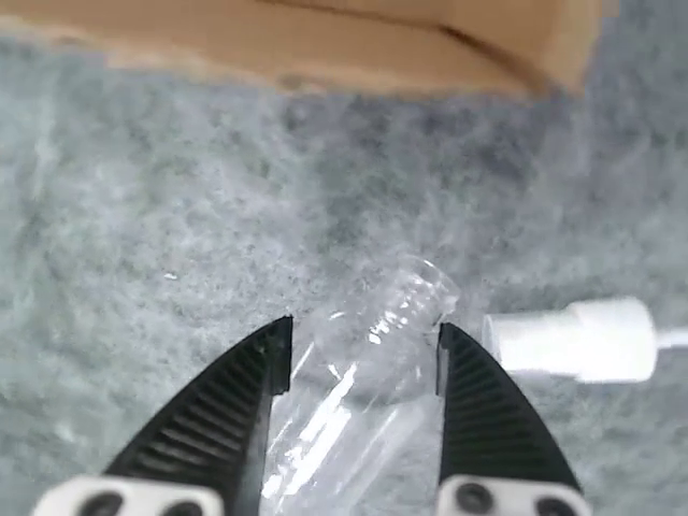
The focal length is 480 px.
Is the spot at pixel (306,149) more distant from the camera than 10 centimeters?
yes

I'd like the distance from the camera to the spot at pixel (624,169). Answer in centimeters.
It's roughly 12.3 centimeters from the lens.

How far off is the spot at pixel (301,185) from whoever took this picture in centimeters?
I'd estimate 12.5 centimeters.

At what distance from the camera does the spot at pixel (420,224) appear in centimeters?
13.1 centimeters, roughly.

i need the depth for the spot at pixel (488,331)
Answer in centimeters.
Roughly 14.4 centimeters.

